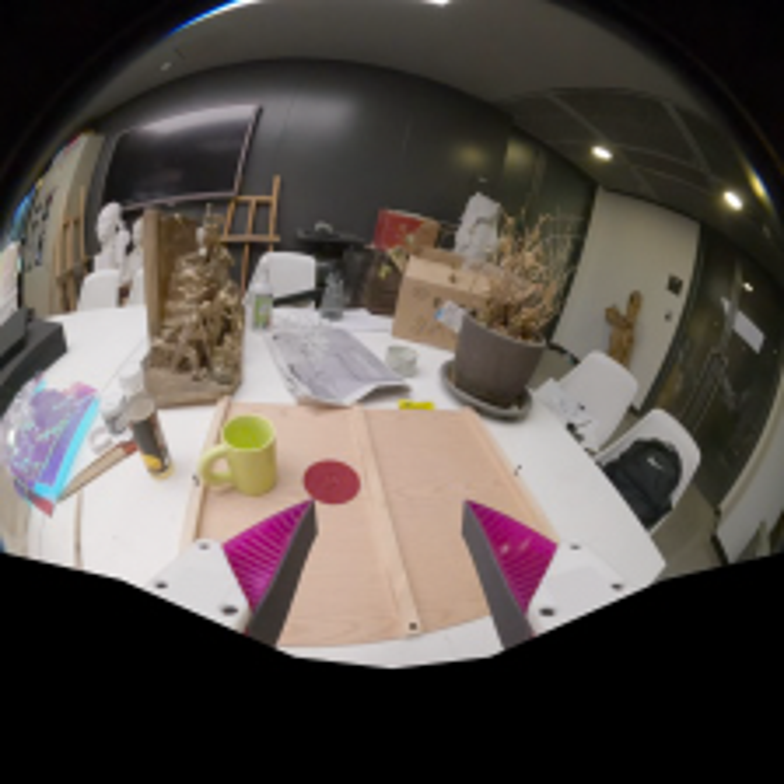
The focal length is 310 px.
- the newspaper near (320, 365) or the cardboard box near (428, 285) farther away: The cardboard box
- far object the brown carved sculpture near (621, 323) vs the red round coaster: The brown carved sculpture
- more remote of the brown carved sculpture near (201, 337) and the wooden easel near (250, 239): The wooden easel
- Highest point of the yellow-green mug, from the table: 9.7 cm
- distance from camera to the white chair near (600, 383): 132.0 cm
